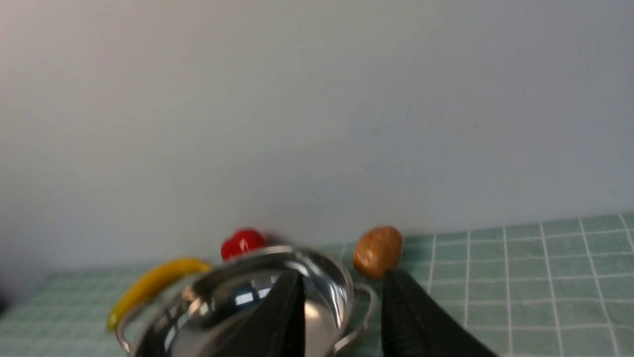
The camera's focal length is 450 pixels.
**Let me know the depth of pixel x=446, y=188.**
The camera is 64.8 cm from pixel x=446, y=188.

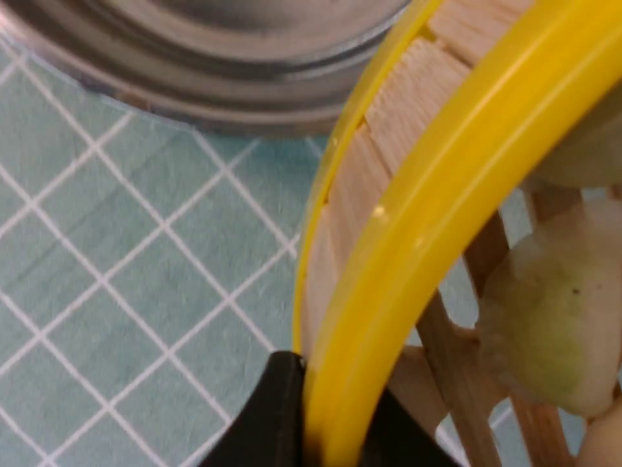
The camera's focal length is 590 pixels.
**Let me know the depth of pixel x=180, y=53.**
The camera is 26.5 cm from pixel x=180, y=53.

